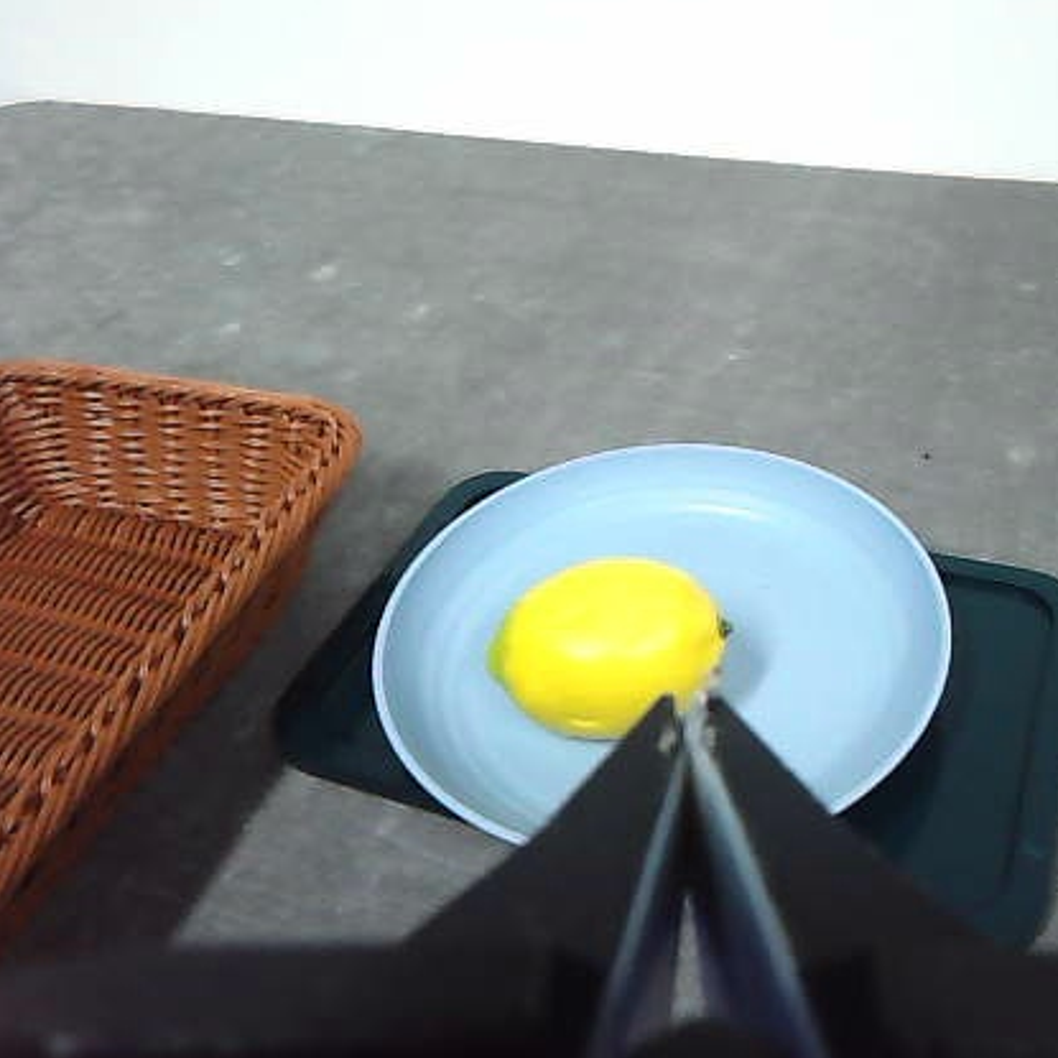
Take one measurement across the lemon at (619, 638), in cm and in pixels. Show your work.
Actual size ≈ 7.2 cm
Endpoints: (511, 693), (709, 594)
Apparent size = √((709 − 511)² + (693 − 594)²) = 221 px
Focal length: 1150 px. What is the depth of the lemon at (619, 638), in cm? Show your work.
Depth = focal length × actual size / apparent size = 1150 × 7.2 / 221 = 37.5 cm
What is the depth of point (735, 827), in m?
0.098
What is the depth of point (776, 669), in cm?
41.0
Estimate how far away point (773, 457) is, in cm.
46.7
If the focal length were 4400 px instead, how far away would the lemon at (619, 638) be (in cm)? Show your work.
Depth = focal length × actual size / apparent size = 4400 × 7.2 / 221 = 143.3 cm
